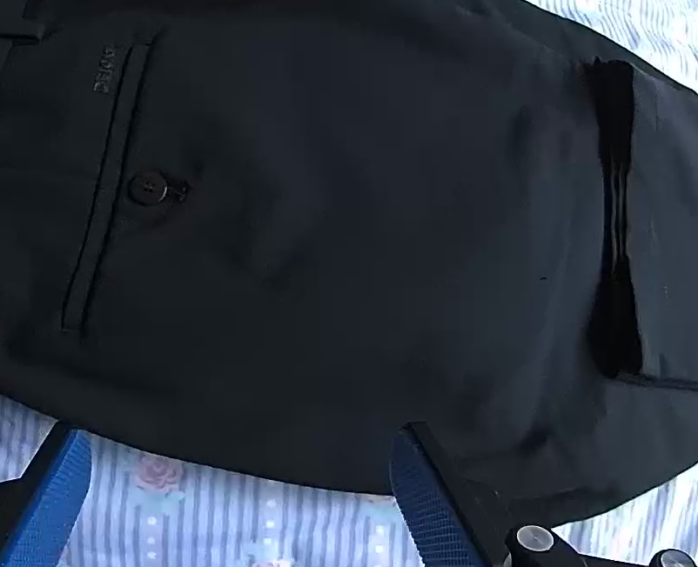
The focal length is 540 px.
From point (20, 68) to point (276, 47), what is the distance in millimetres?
126

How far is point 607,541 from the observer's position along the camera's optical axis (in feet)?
0.865

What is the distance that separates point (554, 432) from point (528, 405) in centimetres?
2.1

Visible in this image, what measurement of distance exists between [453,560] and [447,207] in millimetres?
182

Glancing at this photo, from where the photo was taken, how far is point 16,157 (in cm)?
20.1

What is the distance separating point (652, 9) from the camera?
34.0 cm

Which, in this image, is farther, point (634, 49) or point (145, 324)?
point (634, 49)

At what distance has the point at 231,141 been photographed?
0.740ft

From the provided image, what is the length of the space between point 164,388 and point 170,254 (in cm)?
5.5

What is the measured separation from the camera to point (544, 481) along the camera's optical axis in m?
0.230

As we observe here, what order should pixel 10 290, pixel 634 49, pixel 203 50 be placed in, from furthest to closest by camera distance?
pixel 634 49, pixel 203 50, pixel 10 290

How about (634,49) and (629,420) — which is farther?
(634,49)

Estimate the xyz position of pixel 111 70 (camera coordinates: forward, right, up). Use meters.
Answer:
(0.216, -0.106, 0.100)

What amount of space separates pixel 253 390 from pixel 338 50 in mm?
166

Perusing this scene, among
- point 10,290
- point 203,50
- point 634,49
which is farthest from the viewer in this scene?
point 634,49

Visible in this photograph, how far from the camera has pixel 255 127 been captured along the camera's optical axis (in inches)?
9.03

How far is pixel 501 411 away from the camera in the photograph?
0.236m

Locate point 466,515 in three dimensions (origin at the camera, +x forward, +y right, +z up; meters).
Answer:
(0.086, 0.022, -0.040)

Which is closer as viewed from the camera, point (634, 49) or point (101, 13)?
point (101, 13)

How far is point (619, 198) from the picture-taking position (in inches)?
10.92

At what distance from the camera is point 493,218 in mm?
251

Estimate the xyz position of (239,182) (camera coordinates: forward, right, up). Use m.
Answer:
(0.223, -0.046, 0.044)
